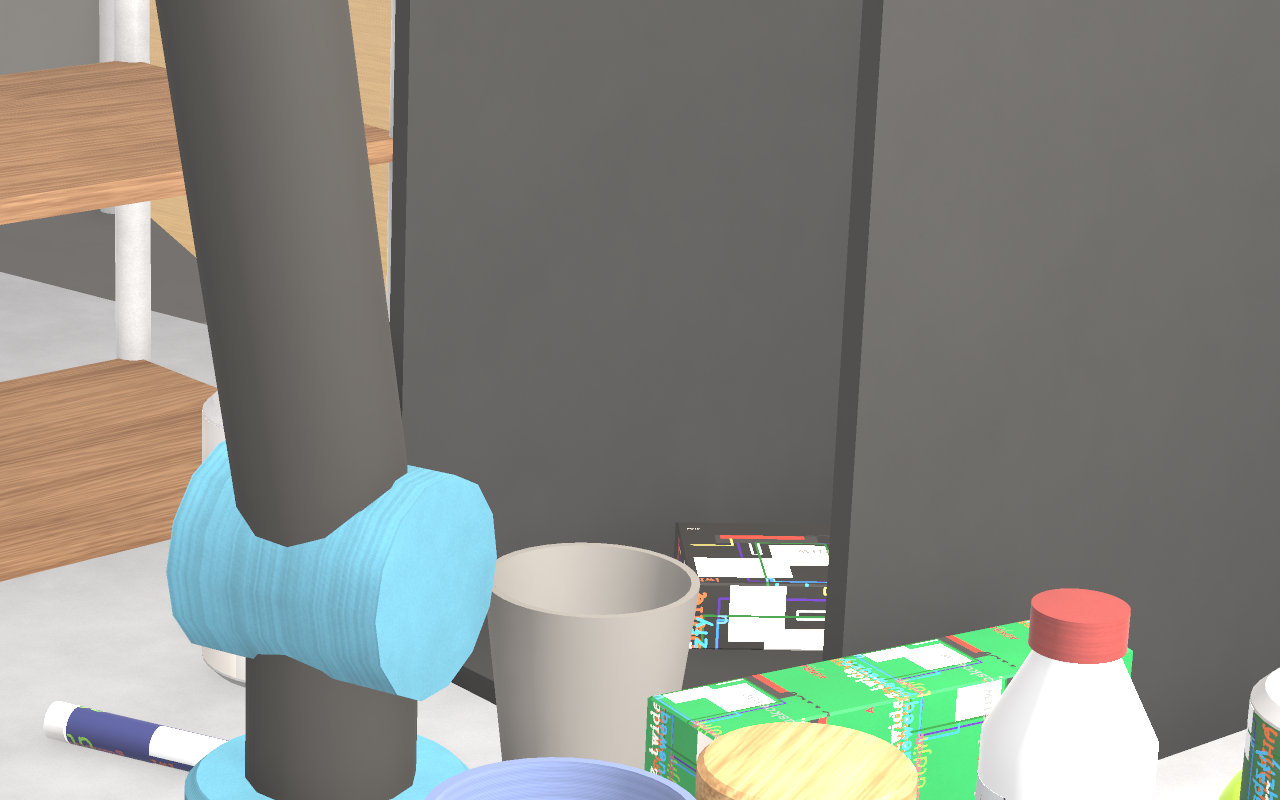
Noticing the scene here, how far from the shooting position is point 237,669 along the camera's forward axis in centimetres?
122.8

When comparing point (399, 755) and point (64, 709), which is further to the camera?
point (64, 709)

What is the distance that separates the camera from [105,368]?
1602mm

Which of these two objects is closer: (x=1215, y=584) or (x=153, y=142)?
(x=1215, y=584)

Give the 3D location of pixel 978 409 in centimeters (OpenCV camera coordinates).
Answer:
(11.6, 0.3, 108.3)

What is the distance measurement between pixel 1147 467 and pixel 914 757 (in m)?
0.182

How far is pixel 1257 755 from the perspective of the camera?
972mm

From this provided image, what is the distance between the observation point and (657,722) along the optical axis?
3.306 feet

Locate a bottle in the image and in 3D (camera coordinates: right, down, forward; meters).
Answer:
(1070,710), at (0.129, 0.093, 0.947)

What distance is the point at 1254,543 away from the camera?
1.207 metres

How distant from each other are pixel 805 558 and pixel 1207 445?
0.629 ft

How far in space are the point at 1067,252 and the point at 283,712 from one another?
0.311 metres

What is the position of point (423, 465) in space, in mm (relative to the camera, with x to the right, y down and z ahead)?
(-86, 26, 1256)

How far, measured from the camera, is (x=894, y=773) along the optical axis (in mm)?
921

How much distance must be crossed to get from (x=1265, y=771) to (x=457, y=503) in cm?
27.2

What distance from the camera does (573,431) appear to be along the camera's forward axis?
1.305 metres

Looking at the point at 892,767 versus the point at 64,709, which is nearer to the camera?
the point at 892,767

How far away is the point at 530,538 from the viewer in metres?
1.304
